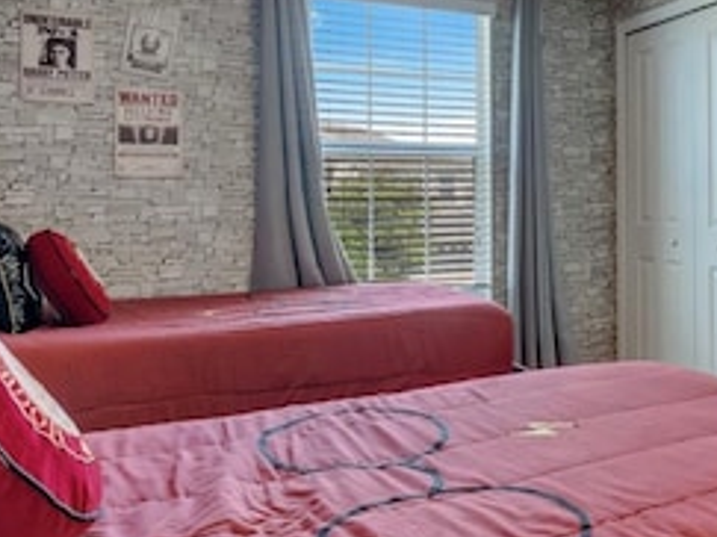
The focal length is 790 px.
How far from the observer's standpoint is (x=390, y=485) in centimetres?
140

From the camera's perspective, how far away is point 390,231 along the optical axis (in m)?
4.28

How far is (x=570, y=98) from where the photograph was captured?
4.35 m

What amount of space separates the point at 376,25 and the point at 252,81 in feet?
2.30

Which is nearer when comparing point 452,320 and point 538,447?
point 538,447

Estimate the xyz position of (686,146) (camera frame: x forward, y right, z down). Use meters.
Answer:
(3.81, 1.69, -0.63)

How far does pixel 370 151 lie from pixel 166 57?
104 cm

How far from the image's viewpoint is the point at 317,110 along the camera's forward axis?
4.03 metres

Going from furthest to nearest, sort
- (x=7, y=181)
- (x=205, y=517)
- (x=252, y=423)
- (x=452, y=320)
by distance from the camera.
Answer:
(x=7, y=181) → (x=452, y=320) → (x=252, y=423) → (x=205, y=517)

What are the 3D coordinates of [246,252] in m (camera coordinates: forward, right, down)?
(4.03, -0.48, -0.10)

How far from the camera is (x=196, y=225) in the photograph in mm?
3958

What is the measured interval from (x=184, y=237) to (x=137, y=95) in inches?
26.1

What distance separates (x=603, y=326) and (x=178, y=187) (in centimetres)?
241

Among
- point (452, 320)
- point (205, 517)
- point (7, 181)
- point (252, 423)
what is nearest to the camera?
point (205, 517)

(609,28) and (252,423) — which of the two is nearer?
(252,423)

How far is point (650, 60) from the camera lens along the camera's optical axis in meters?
4.05

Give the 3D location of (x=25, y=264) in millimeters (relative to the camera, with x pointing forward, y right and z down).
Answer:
(3080, -1064, -39)

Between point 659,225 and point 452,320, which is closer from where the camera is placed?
point 452,320

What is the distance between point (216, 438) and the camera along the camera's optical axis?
70.2 inches

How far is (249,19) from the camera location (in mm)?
3939

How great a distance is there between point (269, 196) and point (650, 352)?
221cm

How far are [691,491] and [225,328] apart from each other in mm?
1860

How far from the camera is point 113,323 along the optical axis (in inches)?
122
